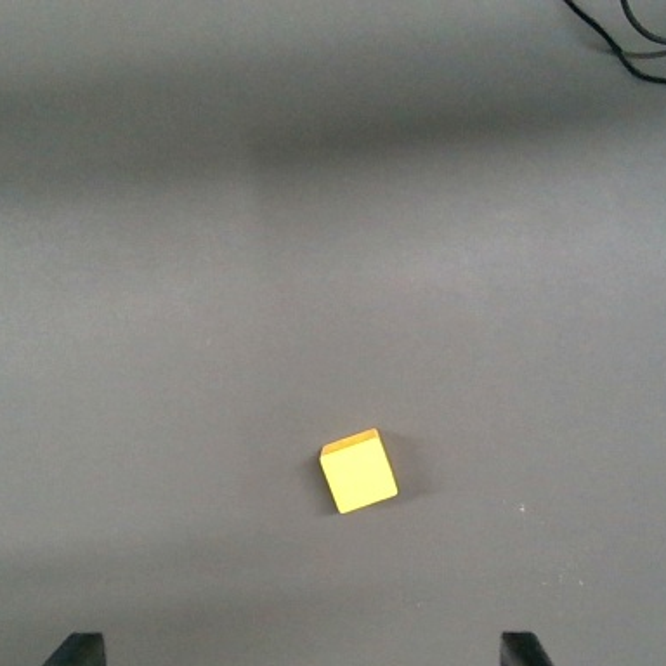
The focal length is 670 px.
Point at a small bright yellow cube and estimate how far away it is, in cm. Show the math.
Pixel: (354, 460)
Edge pixels: (346, 437), (369, 503)
Span in pixels = √((369 - 346)² + (503 - 437)²) = 70 px
Actual span ≈ 5.7 cm
Distance = focal length × actual span / span in pixels = 670 × 5.7 / 70 = 54.6 cm
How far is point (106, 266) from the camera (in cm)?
57.5
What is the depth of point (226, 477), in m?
0.596
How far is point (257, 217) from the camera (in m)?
0.567
